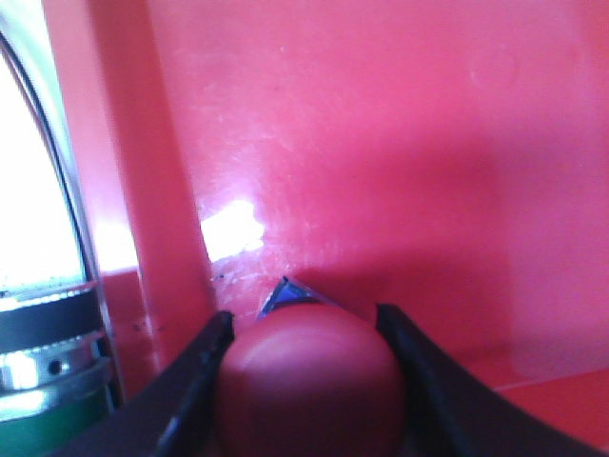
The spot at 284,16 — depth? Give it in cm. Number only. 16.8
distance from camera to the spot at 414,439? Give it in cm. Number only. 7.1
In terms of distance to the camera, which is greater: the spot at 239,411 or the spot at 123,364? spot at 123,364
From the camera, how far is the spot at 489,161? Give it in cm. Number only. 16.4
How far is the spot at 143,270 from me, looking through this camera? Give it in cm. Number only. 13.8
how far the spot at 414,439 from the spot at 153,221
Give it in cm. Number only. 10.3
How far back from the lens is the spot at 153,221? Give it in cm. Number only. 14.7
